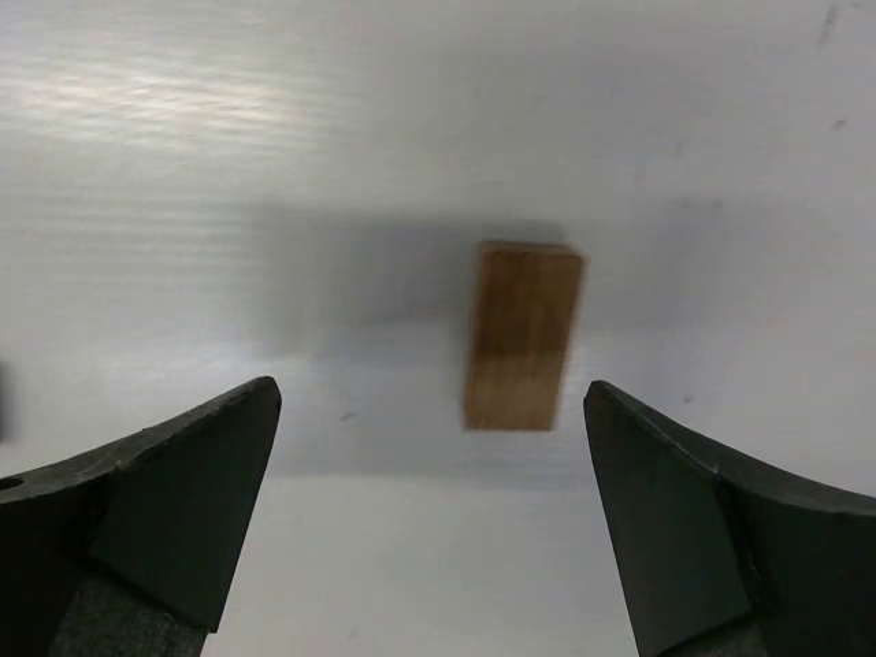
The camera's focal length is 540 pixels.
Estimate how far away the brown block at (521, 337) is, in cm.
16.1
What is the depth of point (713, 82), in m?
0.15
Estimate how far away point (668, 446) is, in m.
0.10
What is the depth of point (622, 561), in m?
0.12
